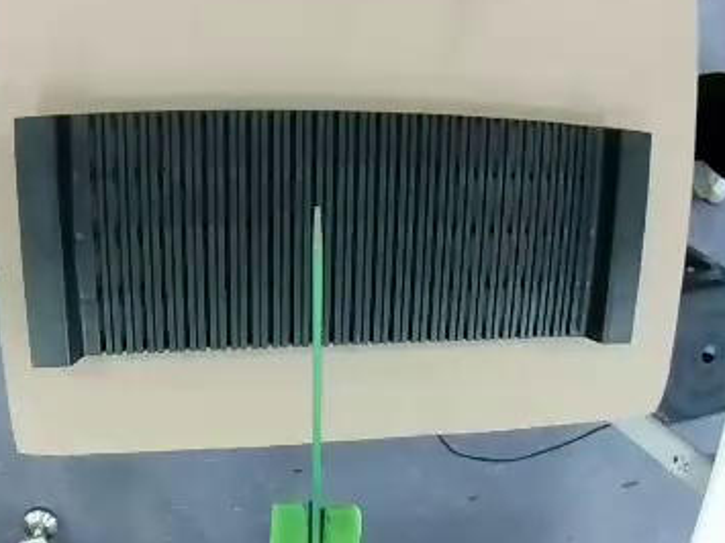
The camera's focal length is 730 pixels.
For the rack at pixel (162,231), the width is 17.9 cm.
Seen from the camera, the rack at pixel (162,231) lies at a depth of 51.8 cm.
